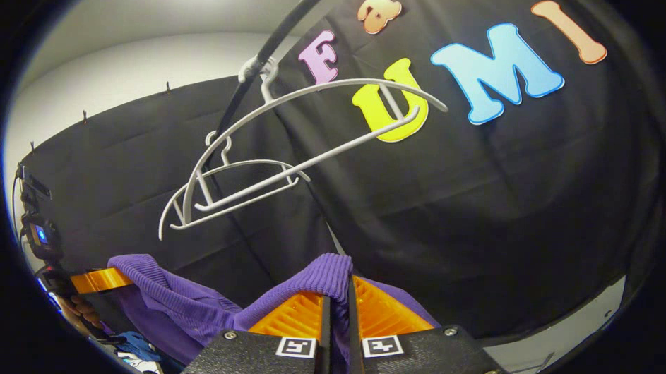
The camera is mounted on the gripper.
The camera is separated from the spot at pixel (183, 39) by 151.4 cm.
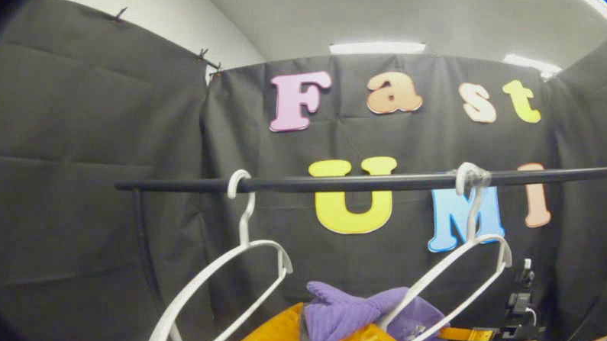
The camera is separated from the black rail @ (355, 183) by 24.5 cm.
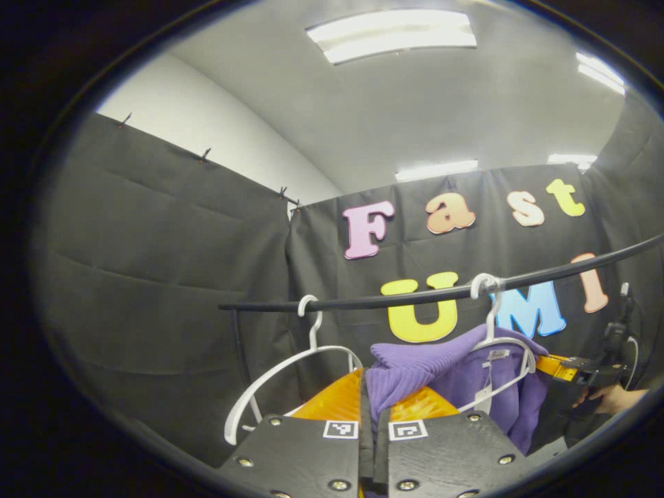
The camera is separated from the black clothes rail @ (410, 297) by 25.7 cm.
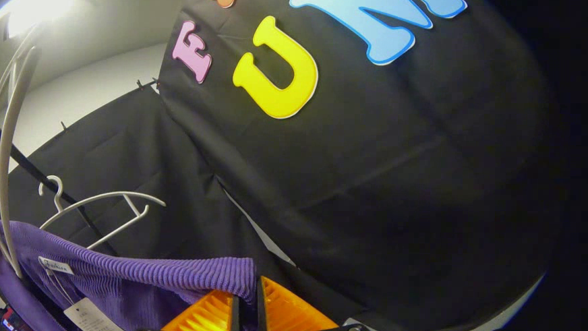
The camera is separated from the spot at pixel (211, 309) by 7.4 cm.
